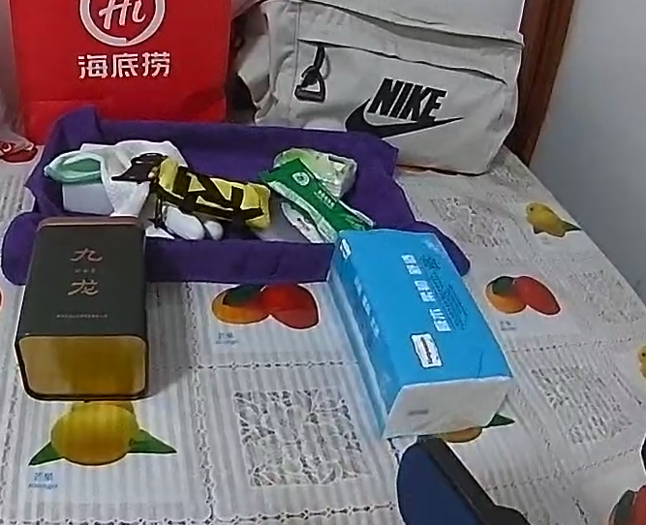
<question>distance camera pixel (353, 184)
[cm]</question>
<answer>61.5 centimetres.</answer>
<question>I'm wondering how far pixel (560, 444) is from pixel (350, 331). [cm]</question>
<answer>18.6 centimetres.</answer>
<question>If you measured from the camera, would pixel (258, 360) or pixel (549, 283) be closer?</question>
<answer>Pixel (258, 360).</answer>
